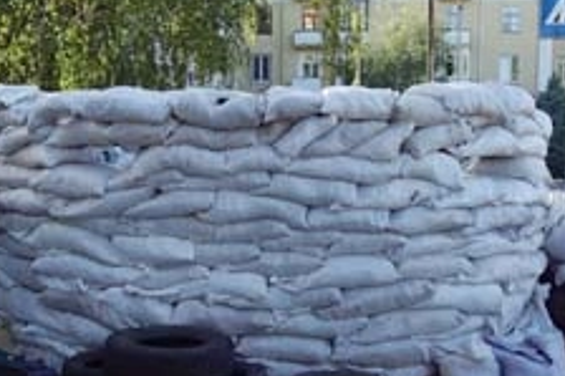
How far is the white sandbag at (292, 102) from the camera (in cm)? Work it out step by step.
Opposite edges: (263, 105), (323, 103)
Real span ≈ 37.5 cm
Span in the image = sqrt((323 - 263)^2 + (105 - 103)^2) = 60 px
Focal length ≈ 1080 px
Distance from the camera = focal length * real span / span in the image = 1080 * 37.5 / 60 = 675.0 cm
